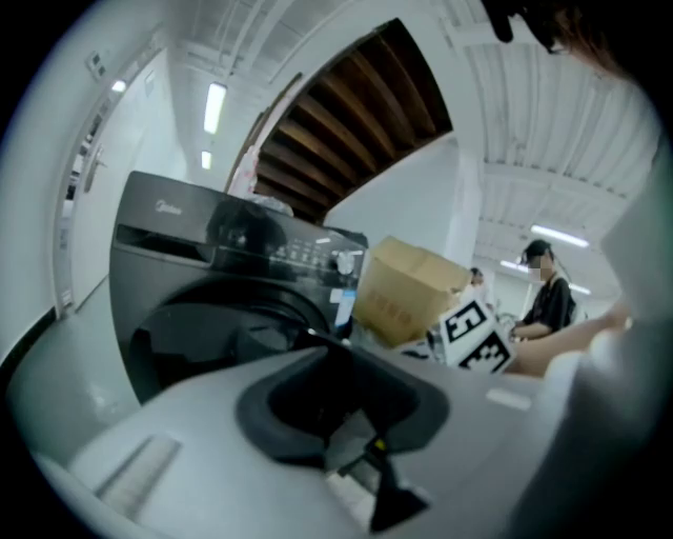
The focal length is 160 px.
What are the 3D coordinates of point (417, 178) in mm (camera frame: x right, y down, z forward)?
(869, -987, 1452)

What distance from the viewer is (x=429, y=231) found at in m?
1.388

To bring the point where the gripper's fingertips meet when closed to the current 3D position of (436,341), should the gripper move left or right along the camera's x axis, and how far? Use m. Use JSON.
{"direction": "right", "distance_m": 0.123}

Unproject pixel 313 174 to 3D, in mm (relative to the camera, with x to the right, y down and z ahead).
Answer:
(-264, -1089, 1621)

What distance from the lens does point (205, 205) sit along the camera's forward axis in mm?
203

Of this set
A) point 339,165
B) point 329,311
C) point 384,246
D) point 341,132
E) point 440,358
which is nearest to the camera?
point 440,358

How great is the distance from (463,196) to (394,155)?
0.906 metres

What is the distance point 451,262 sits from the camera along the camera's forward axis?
795 mm

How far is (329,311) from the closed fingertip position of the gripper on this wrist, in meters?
0.318

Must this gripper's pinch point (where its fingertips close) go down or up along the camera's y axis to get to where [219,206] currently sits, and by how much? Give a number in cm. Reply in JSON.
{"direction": "up", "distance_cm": 15.8}

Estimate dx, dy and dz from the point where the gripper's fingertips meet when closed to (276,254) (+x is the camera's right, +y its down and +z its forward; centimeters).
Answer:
(-12.7, -8.4, 18.5)

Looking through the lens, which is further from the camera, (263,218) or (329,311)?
(329,311)

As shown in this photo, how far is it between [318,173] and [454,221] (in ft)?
5.130

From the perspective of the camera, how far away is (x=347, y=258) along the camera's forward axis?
0.400 meters

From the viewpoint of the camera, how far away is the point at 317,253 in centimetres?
35.3

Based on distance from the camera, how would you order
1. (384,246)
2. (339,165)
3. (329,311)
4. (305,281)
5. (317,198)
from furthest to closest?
(317,198) > (339,165) > (384,246) > (329,311) > (305,281)

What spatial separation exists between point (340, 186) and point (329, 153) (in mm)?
518

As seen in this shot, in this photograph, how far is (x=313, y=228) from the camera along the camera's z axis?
336 millimetres

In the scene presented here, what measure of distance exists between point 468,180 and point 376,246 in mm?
1790

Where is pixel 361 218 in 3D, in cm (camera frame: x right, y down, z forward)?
(30.1, -64.6, 190.7)

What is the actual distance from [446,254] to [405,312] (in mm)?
943

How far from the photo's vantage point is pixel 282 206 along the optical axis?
3.624 ft

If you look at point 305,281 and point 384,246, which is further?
point 384,246

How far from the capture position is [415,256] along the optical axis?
89.1 centimetres

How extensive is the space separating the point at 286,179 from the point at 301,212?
609 millimetres

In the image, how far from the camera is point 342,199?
81.17 inches

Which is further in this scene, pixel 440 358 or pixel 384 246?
pixel 384 246
